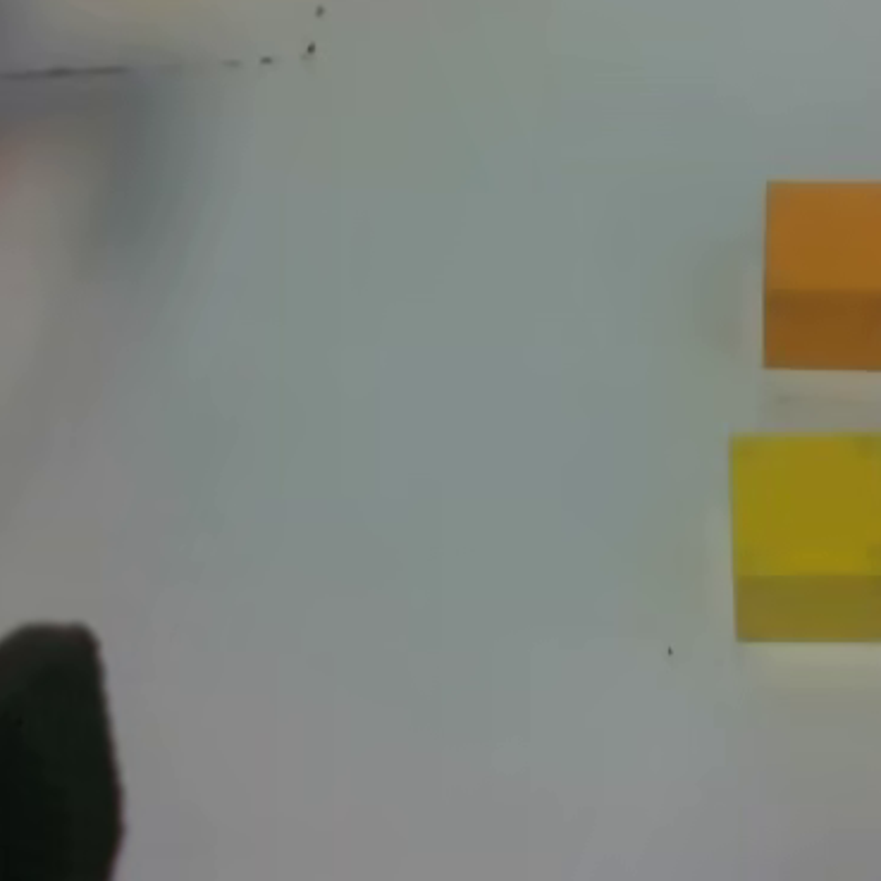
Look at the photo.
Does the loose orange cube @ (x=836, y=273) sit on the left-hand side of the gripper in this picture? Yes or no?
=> no
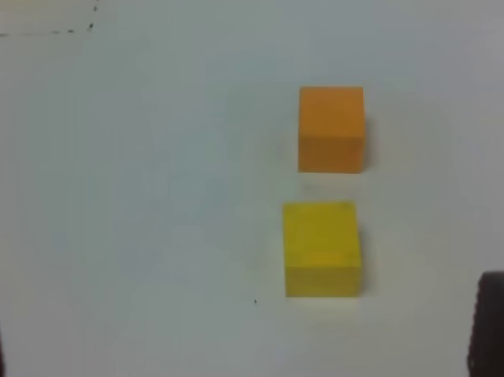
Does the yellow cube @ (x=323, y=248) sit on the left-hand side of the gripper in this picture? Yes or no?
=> no
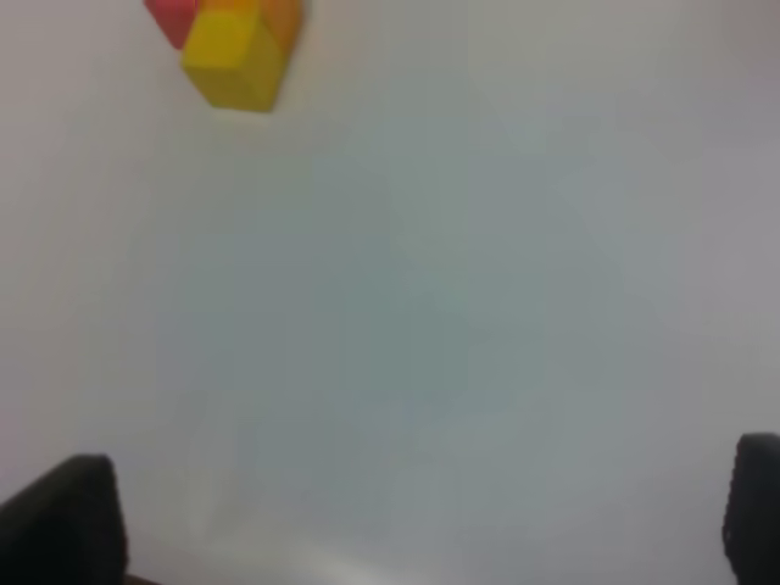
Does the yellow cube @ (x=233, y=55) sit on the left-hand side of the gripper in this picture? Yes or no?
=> yes
